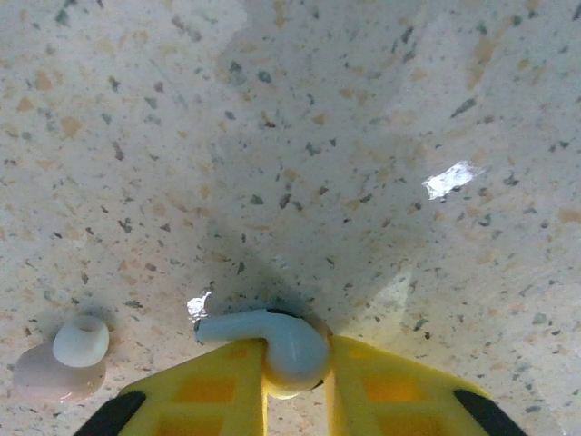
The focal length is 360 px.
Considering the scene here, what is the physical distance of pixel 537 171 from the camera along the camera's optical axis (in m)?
0.067

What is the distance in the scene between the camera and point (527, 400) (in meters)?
0.095

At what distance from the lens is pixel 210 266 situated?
82 millimetres

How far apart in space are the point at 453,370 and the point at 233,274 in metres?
0.062

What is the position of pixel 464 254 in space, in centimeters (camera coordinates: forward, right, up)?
(7.6, 3.7, -0.7)

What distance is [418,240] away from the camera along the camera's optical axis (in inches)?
2.97

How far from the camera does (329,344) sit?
0.083 metres

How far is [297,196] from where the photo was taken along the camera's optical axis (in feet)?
0.238

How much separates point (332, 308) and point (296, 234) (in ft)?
0.071

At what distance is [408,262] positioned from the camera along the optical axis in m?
0.078

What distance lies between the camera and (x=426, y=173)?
0.225ft

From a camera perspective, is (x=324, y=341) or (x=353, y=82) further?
(x=324, y=341)

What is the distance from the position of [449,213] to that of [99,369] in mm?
94

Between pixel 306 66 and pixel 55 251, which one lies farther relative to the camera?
pixel 55 251

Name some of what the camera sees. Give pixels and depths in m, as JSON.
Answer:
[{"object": "pale earbud", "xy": [281, 341], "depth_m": 0.080}]

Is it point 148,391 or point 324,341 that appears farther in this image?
point 324,341

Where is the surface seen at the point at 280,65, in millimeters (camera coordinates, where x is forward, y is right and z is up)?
(62, -2, 27)

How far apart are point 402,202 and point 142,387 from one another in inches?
2.41
